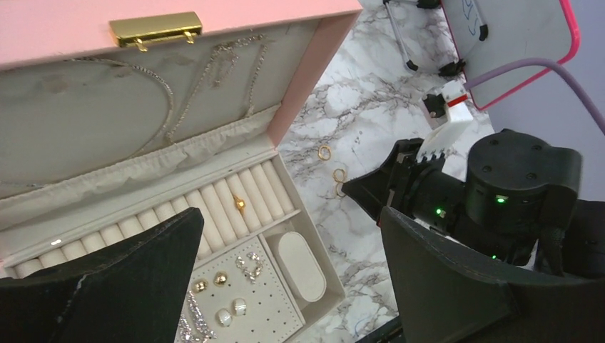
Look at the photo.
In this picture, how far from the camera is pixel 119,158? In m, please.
I'd estimate 0.208 meters.

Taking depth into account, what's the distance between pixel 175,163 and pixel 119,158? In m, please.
Approximately 0.039 meters.

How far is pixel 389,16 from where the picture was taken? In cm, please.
I'd estimate 57.8 centimeters.

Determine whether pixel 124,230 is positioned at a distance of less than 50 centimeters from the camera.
yes

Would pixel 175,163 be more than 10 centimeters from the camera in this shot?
yes

